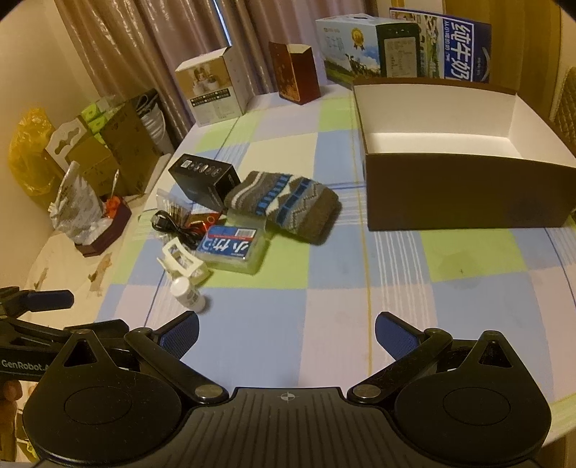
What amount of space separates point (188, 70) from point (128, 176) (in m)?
0.73

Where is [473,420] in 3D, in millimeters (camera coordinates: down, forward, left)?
(38, 39, -41)

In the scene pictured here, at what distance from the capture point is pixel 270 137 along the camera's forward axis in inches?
21.32

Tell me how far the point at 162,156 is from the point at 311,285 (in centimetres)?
141.7

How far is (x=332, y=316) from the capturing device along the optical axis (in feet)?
0.93

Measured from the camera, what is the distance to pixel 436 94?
0.37 metres

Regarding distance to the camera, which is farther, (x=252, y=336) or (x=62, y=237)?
(x=62, y=237)

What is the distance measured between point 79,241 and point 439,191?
122.2cm

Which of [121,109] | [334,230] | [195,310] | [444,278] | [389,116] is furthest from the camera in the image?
[121,109]

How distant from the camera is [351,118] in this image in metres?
0.53

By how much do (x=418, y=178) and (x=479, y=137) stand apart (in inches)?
12.46

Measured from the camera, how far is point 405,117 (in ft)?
1.39

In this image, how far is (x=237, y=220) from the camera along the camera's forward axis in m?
0.38

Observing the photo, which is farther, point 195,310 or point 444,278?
point 195,310

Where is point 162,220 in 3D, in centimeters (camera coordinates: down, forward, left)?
(-4.4, 37.5, 18.9)

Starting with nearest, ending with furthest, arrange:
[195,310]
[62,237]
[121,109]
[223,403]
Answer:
[223,403], [195,310], [121,109], [62,237]

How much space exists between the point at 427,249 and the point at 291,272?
0.17m

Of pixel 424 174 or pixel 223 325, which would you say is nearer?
pixel 424 174

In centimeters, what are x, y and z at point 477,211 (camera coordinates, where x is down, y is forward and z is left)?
(-4.8, 27.6, -23.9)

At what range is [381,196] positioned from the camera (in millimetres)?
291

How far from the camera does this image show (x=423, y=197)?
0.915ft

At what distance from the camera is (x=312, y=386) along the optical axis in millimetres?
242

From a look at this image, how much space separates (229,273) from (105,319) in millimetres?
229
